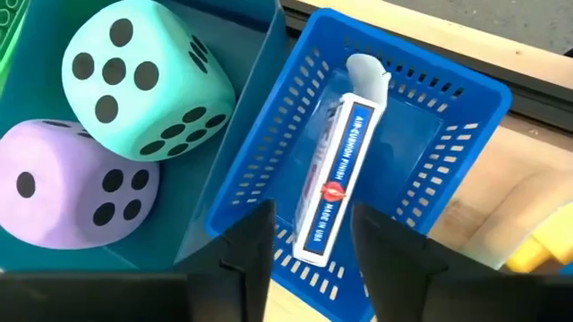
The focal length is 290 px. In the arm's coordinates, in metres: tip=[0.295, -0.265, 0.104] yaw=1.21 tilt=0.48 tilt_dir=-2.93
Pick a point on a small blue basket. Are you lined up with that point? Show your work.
Small blue basket: at (448, 134)
Spot straight below the gripper: (341, 193)
Error right in the picture ≈ 0.068 m
Error up in the picture ≈ 0.038 m
Picture right, in the arm's axes = (cos(yaw), sin(yaw)) = (cos(1.21), sin(1.21)) = (0.353, 0.936)
Picture up, in the arm's axes = (-sin(yaw), cos(yaw)) = (-0.936, 0.353)
Move = error right × picture right + error up × picture up = 0.068 × (0.353, 0.936) + 0.038 × (-0.936, 0.353) = (-0.012, 0.077) m
Goal = tip + move = (0.295, -0.265) + (-0.012, 0.077) = (0.283, -0.188) m
Length of the move = √((-0.012)² + 0.077²) = 0.078 m
Lined up (within 0.02 m)? 0.078 ≥ 0.02, so no
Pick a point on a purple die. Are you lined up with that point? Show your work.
Purple die: at (72, 182)
Spot straight below the gripper: (341, 193)
Error right in the picture ≈ -0.157 m
Error up in the picture ≈ 0.008 m
Picture right, in the arm's axes = (cos(yaw), sin(yaw)) = (cos(1.21), sin(1.21)) = (0.353, 0.936)
Picture up, in the arm's axes = (-sin(yaw), cos(yaw)) = (-0.936, 0.353)
Move = error right × picture right + error up × picture up = -0.157 × (0.353, 0.936) + 0.008 × (-0.936, 0.353) = (-0.063, -0.144) m
Goal = tip + move = (0.295, -0.265) + (-0.063, -0.144) = (0.232, -0.409) m
Length of the move = √((-0.063)² + (-0.144)²) = 0.157 m
Lined up (within 0.02 m)? 0.157 ≥ 0.02, so no
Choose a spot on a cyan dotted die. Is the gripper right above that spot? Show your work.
Cyan dotted die: at (134, 76)
Spot straight below the gripper: (341, 193)
Error right in the picture ≈ -0.109 m
Error up in the picture ≈ 0.070 m
Picture right, in the arm's axes = (cos(yaw), sin(yaw)) = (cos(1.21), sin(1.21)) = (0.353, 0.936)
Picture up, in the arm's axes = (-sin(yaw), cos(yaw)) = (-0.936, 0.353)
Move = error right × picture right + error up × picture up = -0.109 × (0.353, 0.936) + 0.070 × (-0.936, 0.353) = (-0.104, -0.077) m
Goal = tip + move = (0.295, -0.265) + (-0.104, -0.077) = (0.191, -0.342) m
Length of the move = √((-0.104)² + (-0.077)²) = 0.129 m
Lined up (within 0.02 m)? 0.129 ≥ 0.02, so no
